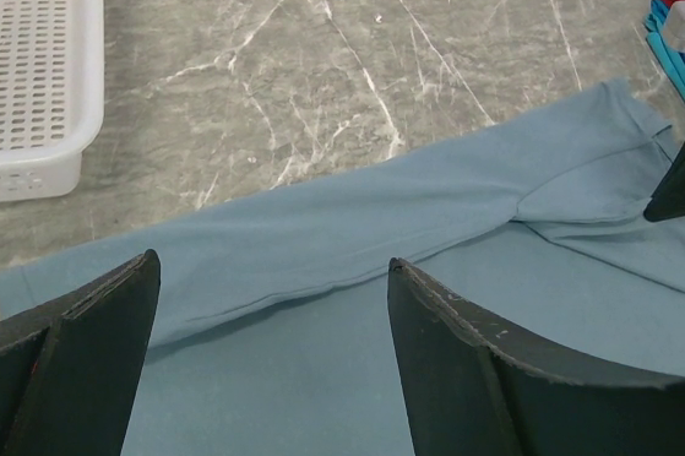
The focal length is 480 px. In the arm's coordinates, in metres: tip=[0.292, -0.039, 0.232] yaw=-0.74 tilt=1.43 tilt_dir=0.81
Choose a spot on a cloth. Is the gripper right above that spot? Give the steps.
Cloth: at (270, 400)
Where the gripper would land: (238, 396)
Gap right in the picture ≈ 0.022 m
Gap up in the picture ≈ -0.002 m
Picture right, in the arm's axes = (cos(yaw), sin(yaw)) = (cos(-0.74), sin(-0.74)) = (0.738, -0.674)
Picture up, in the arm's axes = (-sin(yaw), cos(yaw)) = (0.674, 0.738)
Move = gap right · picture right + gap up · picture up = 0.022 · (0.738, -0.674) + (-0.002) · (0.674, 0.738) = (0.015, -0.016) m
New position = tip + move = (0.292, -0.039) + (0.015, -0.016) = (0.307, -0.055) m
Length of the move = √(0.015² + (-0.016)²) = 0.022 m
Lined up (within 0.02 m)? 0.022 ≥ 0.02, so no
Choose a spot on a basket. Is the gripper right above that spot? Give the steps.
Basket: at (3, 77)
Where the gripper would land: (238, 396)
Gap right in the picture ≈ -0.231 m
Gap up in the picture ≈ 0.260 m
Picture right, in the arm's axes = (cos(yaw), sin(yaw)) = (cos(-0.74), sin(-0.74)) = (0.738, -0.674)
Picture up, in the arm's axes = (-sin(yaw), cos(yaw)) = (0.674, 0.738)
Move = gap right · picture right + gap up · picture up = -0.231 · (0.738, -0.674) + 0.260 · (0.674, 0.738) = (0.005, 0.348) m
New position = tip + move = (0.292, -0.039) + (0.005, 0.348) = (0.297, 0.309) m
Length of the move = √(0.005² + 0.348²) = 0.348 m
Lined up (within 0.02 m)? 0.348 ≥ 0.02, so no
